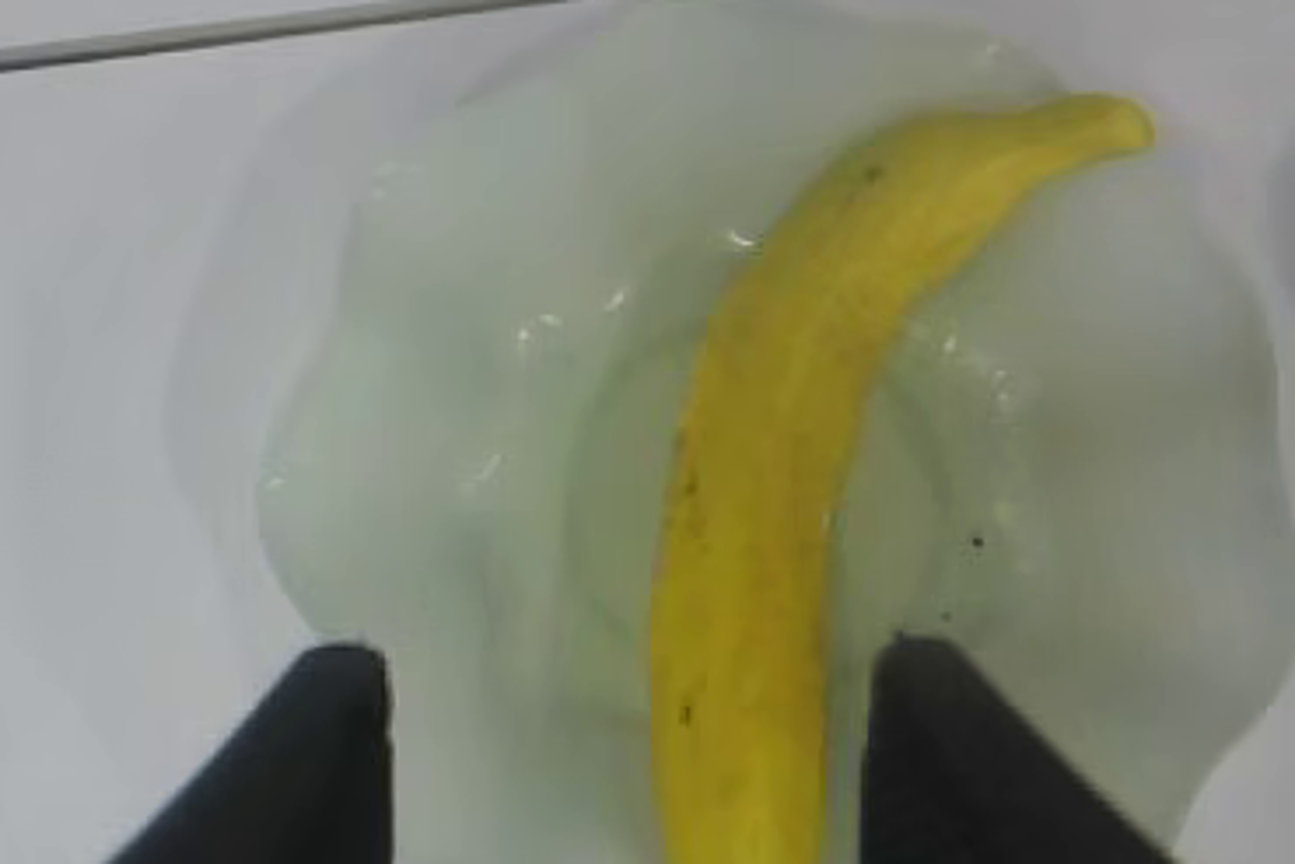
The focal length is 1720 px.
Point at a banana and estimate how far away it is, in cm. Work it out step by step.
Pixel: (799, 334)
Edges: (662, 817), (981, 117)
Span in the image = √((981 - 662)² + (817 - 117)²) = 769 px
Physical span ≈ 16.6 cm
Distance = focal length × physical span / span in the image = 1720 × 16.6 / 769 = 37.1 cm
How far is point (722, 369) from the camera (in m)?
0.384
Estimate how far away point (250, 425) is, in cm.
41.5
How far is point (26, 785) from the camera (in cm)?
39.4
